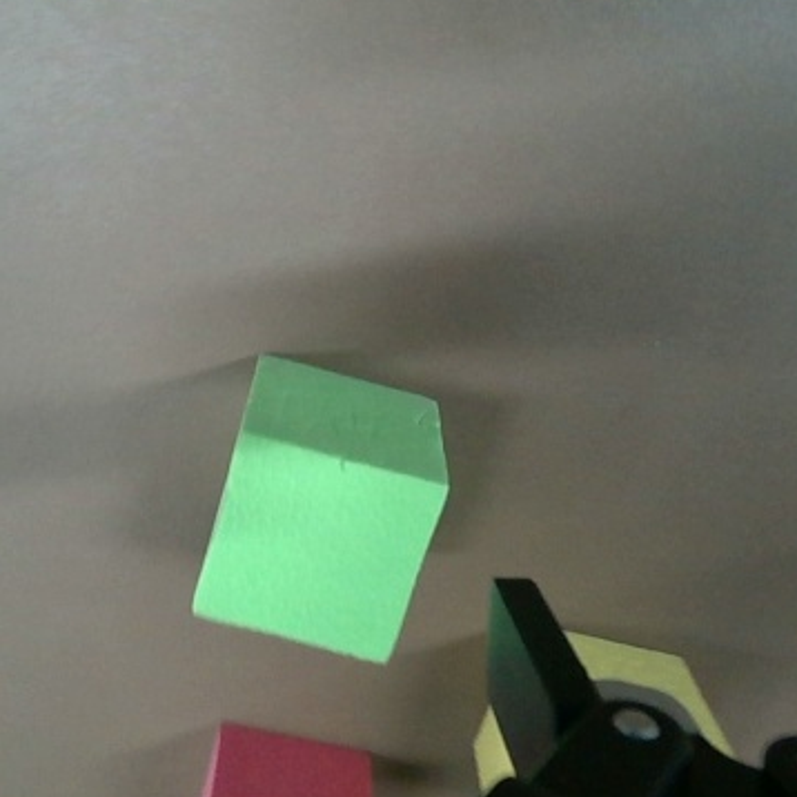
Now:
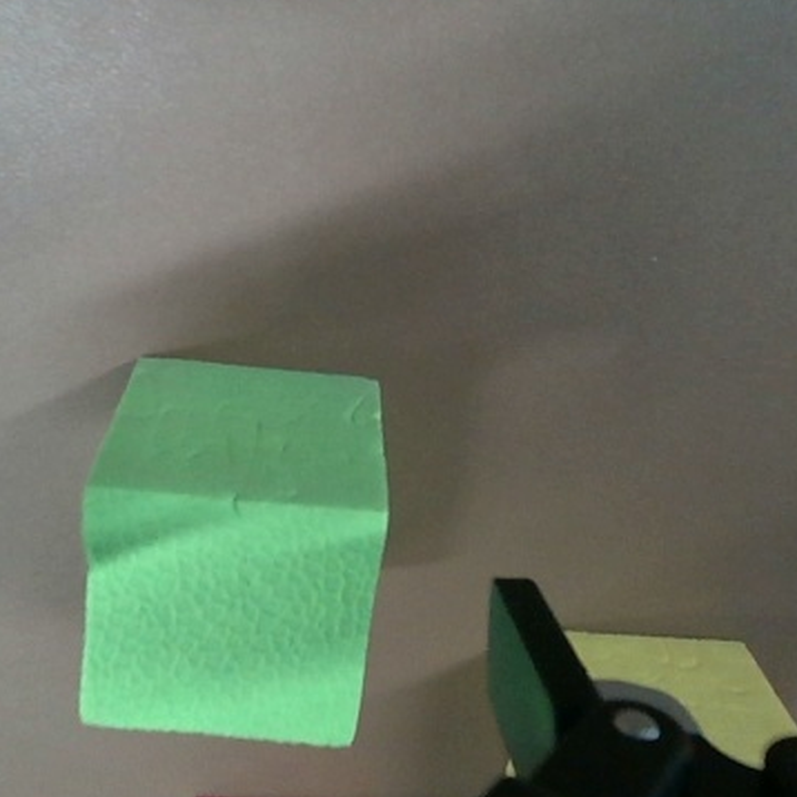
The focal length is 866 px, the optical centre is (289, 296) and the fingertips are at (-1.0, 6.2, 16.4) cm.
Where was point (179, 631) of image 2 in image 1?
[281, 551]
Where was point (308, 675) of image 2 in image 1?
[366, 598]
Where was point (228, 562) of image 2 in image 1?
[328, 504]
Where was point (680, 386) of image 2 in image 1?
[665, 440]
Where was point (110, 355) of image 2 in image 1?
[224, 349]
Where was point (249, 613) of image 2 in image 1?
[335, 546]
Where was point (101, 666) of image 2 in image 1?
[218, 572]
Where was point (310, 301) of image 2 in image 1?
[393, 331]
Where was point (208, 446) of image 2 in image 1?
[319, 422]
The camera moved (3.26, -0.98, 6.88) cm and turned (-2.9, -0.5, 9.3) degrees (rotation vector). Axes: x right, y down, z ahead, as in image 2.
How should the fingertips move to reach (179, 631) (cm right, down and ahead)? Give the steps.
Match in image 1: (281, 551)
Lens distortion: small
Without the rotation = (281, 551) rotated by (2.9, 0.5, -9.3) degrees = (326, 502)
Shift in x = 326 − 179 = 147 px
Pixels from centre = 326 − 289 = 37 px
Depth = (focal length × move right − pixels from centre × move ahead) / shift = (866 × 3.26 − 37 × 6.88) / 147 = (2823.16 − 254.56) / 147 = 2568.6 / 147 = 17.5 cm
Right of the camera = (x − centre x) × depth / focal length = (179 − 289) × 17.5 / 866 = -2.2 cm
Down from the camera = (y − centre y) × depth / focal length = (631 − 296) × 17.5 / 866 = 6.8 cm
Offset = (right, down, depth) − fingertips = (-2.2, 6.8, 17.5) − (-1.0, 6.2, 16.4) = (-1.2, 0.6, 1.1) cm
Would closing now pinch that exact spot? maybe
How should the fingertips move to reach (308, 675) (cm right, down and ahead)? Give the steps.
Match in image 1: (366, 598)
Lens distortion: small
Without the rotation = (366, 598) rotated by (2.9, 0.5, -9.3) degrees = (416, 533)
Shift in y = 533 − 675 = -142 px
Pixels from centre = 533 − 296 = 237 px
Depth = (focal length × move down − pixels from centre × move ahead) / shift = (866 × (-0.98) − 237 × 6.88) / (-142) = (-848.68 − 1630.56) / (-142) = -2479.24 / (-142) = 17.5 cm
Right of the camera = (x − centre x) × depth / focal length = (308 − 289) × 17.5 / 866 = 0.4 cm
Down from the camera = (y − centre y) × depth / focal length = (675 − 296) × 17.5 / 866 = 7.7 cm
Offset = (right, down, depth) − fingertips = (0.4, 7.7, 17.5) − (-1.0, 6.2, 16.4) = (1.4, 1.5, 1.1) cm
Would closing now pinch that exact spot? maybe
